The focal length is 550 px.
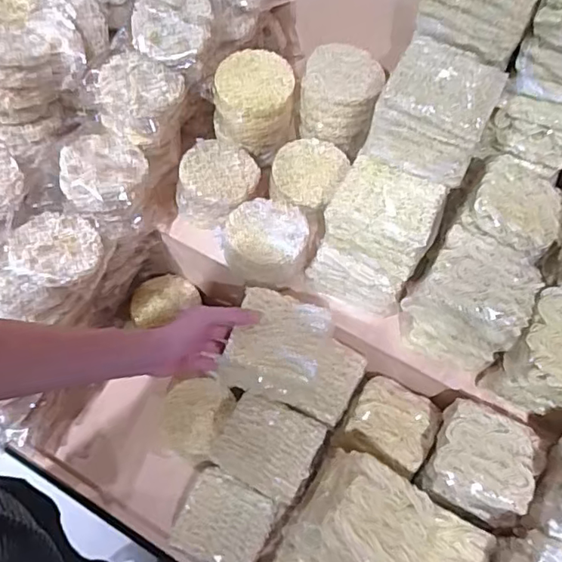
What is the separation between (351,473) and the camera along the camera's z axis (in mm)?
641

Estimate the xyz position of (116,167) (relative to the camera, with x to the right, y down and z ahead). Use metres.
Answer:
(-0.225, -0.156, 0.750)

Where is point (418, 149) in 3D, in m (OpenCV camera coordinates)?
(0.162, -0.154, 0.640)

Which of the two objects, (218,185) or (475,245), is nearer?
(475,245)

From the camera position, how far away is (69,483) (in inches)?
32.13

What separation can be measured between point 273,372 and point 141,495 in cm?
33.6

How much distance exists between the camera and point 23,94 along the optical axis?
0.75m

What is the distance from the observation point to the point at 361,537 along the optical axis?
1.973ft

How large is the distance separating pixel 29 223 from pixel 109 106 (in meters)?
0.20

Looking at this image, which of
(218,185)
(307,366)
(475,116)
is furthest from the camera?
(218,185)

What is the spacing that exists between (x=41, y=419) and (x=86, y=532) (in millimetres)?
618

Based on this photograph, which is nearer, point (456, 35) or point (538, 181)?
point (456, 35)

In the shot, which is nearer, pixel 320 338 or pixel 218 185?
pixel 320 338

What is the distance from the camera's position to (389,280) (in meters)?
0.70

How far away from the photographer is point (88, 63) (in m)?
0.78

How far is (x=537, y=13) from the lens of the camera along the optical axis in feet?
1.89

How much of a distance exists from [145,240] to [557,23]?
598 mm

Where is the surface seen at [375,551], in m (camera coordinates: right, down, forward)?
(0.103, 0.296, 0.599)

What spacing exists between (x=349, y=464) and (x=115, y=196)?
456mm

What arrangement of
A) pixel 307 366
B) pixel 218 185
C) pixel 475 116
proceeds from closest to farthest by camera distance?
pixel 475 116 → pixel 307 366 → pixel 218 185

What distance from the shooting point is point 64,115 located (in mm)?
814

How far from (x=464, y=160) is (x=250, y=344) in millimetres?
335

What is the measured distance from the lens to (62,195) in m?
0.76
